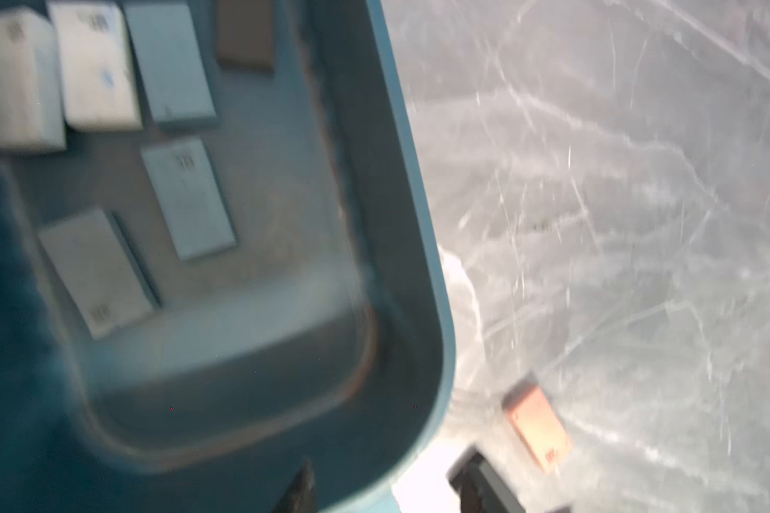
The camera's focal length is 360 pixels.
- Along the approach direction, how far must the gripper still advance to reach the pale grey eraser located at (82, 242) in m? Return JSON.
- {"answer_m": 0.073}
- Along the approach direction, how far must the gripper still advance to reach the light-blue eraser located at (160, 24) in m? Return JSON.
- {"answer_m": 0.118}
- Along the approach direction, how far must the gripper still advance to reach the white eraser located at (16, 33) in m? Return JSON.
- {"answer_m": 0.096}
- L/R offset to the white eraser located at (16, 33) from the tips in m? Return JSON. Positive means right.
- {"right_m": -0.140}
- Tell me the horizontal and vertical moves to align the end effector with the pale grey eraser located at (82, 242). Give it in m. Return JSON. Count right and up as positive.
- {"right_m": -0.125, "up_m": 0.037}
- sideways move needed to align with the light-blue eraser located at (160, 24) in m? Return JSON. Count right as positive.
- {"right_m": -0.097}
